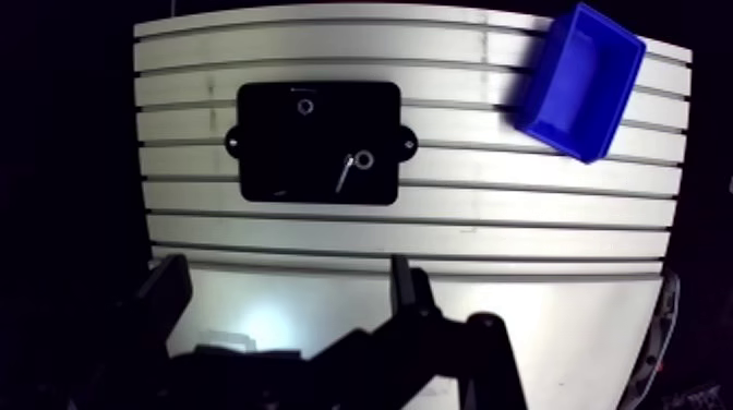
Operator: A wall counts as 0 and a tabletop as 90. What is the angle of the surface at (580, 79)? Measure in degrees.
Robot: 89
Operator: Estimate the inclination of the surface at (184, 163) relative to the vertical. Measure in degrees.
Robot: 90
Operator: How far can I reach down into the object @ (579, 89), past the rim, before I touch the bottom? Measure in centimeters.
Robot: 7.3
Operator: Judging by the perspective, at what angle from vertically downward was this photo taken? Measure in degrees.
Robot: 15
